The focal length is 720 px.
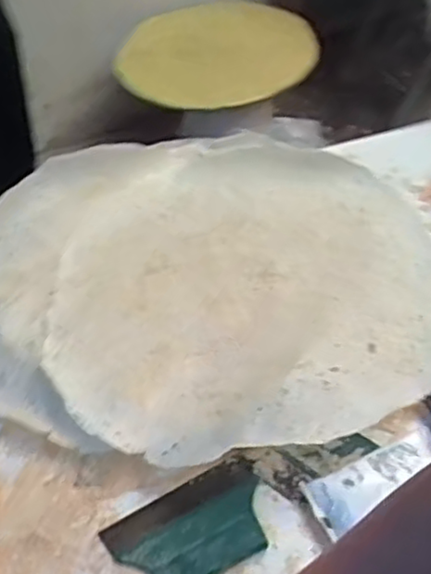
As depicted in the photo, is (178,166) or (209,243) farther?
(178,166)

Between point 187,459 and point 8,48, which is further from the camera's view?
point 8,48

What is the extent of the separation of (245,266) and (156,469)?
36.4 cm

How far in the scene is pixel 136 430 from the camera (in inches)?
34.88

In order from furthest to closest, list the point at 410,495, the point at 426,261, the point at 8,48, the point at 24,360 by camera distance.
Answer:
the point at 8,48, the point at 426,261, the point at 24,360, the point at 410,495

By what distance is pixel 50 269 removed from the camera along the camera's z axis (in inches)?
43.74

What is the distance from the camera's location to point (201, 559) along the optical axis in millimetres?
802

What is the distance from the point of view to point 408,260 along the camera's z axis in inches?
42.15

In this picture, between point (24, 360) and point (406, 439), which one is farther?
point (24, 360)

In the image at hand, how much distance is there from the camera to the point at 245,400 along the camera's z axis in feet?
2.87

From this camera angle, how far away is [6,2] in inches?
74.33

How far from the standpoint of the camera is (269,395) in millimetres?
869

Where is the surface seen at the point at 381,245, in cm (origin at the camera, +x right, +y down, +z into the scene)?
(25.0, -6.3, 109.2)

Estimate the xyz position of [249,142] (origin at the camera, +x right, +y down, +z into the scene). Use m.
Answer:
(0.060, -0.252, 1.256)

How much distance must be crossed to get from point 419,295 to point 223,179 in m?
0.37

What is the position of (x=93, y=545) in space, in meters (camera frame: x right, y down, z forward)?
(-0.142, 0.300, 0.828)

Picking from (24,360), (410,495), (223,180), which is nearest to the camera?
(410,495)

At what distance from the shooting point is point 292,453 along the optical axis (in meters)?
0.88

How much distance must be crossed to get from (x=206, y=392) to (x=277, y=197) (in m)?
0.38

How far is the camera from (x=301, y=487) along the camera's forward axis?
2.781 ft

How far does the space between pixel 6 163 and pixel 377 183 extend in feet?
3.64

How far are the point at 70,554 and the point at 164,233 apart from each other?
0.52 metres

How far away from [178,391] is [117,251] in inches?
12.10
